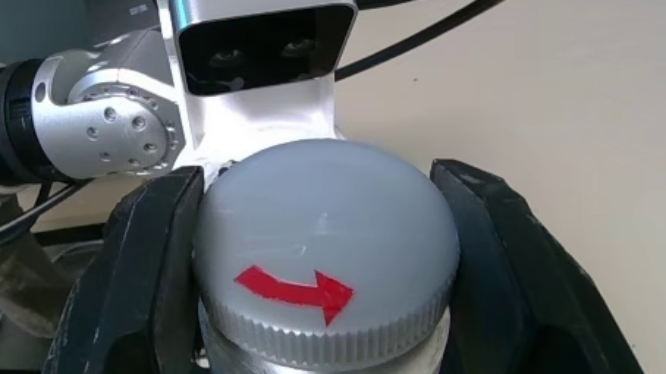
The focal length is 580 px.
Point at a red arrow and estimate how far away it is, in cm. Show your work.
Position in the image: (330, 295)
Edge pixels: (250, 267), (344, 307)
Apparent span = √((344 - 250)² + (307 - 267)²) = 102 px
True span ≈ 1.7 cm
Distance from the camera = focal length × true span / apparent span = 580 × 1.7 / 102 = 9.7 cm
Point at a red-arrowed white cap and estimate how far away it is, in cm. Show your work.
Position in the image: (327, 245)
Edge pixels: (195, 254), (458, 254)
Apparent span = 458 - 195 = 263 px
True span ≈ 4.7 cm
Distance from the camera = focal length × true span / apparent span = 580 × 4.7 / 263 = 10.4 cm
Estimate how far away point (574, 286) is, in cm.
8.4
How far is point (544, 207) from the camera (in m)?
0.382
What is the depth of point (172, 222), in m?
0.095
